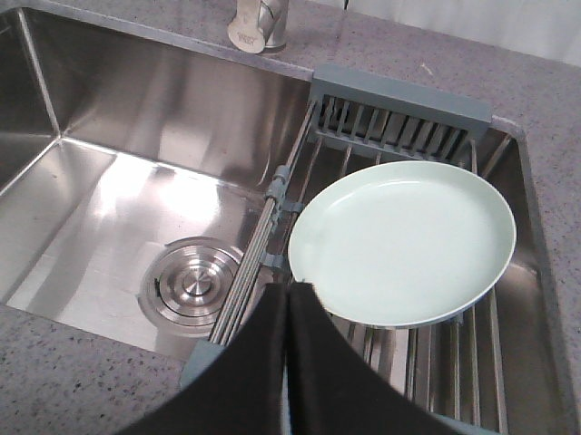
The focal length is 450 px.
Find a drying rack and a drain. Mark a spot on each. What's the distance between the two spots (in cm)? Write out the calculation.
Drying rack: at (366, 120), depth ~ 51.7 cm
Drain: at (188, 280), depth ~ 54.3 cm
Difference across the image ~ 28.0 cm
Depth difference = 54.3 - 51.7 = 2.6 cm
Distance = sqrt(difference across the image**2 + depth difference**2) = sqrt(28.0**2 + 2.6**2) = 28.1 cm
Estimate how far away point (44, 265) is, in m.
0.528
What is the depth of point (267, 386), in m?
0.071
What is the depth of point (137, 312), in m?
0.508
